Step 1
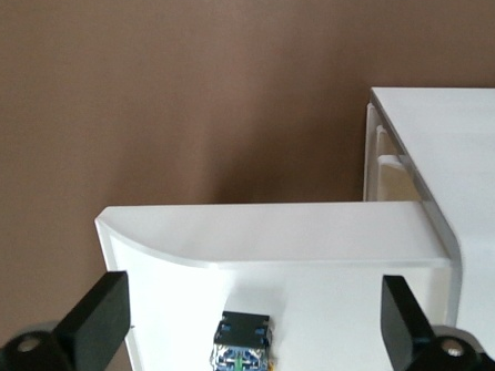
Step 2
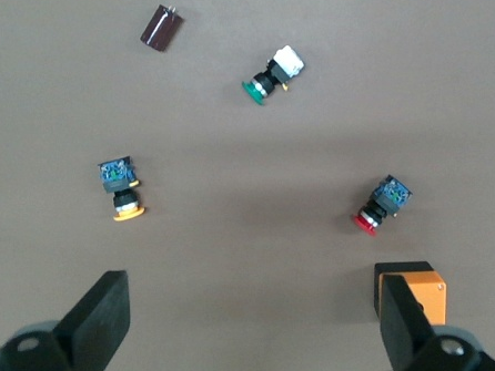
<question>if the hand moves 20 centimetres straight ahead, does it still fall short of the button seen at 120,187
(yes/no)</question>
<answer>Yes.</answer>
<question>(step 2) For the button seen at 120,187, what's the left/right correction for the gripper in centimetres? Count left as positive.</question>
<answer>19.7</answer>
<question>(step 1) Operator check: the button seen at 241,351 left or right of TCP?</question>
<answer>left</answer>
